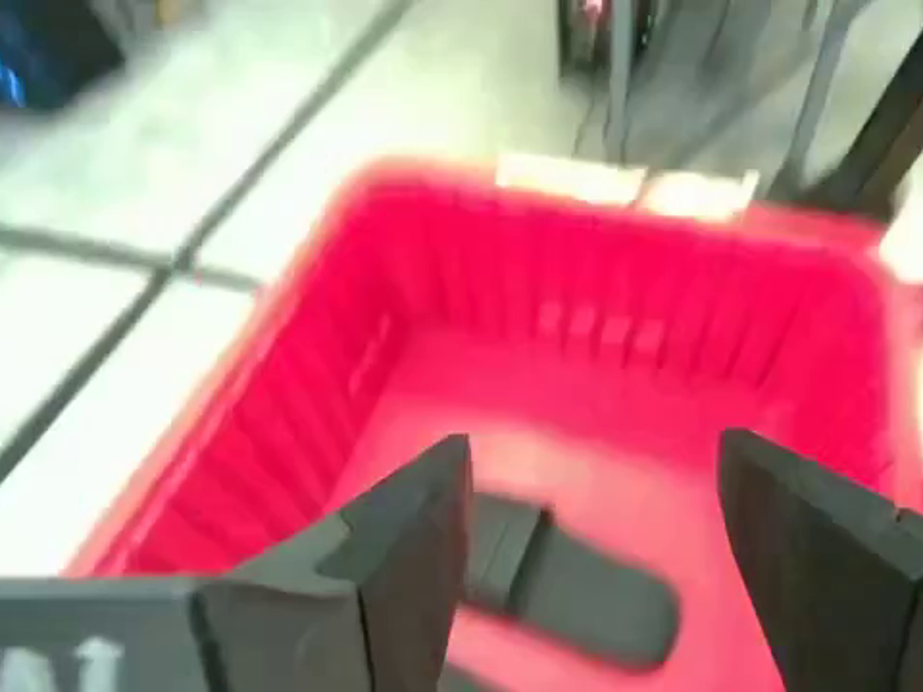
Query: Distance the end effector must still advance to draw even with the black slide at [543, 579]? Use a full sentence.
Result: Along the tool axis, the black slide at [543, 579] sits beyond the tool tip by 31.6 centimeters.
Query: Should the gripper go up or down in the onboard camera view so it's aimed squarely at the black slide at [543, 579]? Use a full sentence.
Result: In this camera frame, the fingers aim at the black slide at [543, 579] once they move down.
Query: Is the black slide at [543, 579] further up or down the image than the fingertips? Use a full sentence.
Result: In the image, the black slide at [543, 579] appears further down.
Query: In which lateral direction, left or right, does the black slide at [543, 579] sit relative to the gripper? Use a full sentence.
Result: Measured against the claw, the black slide at [543, 579] lies left.
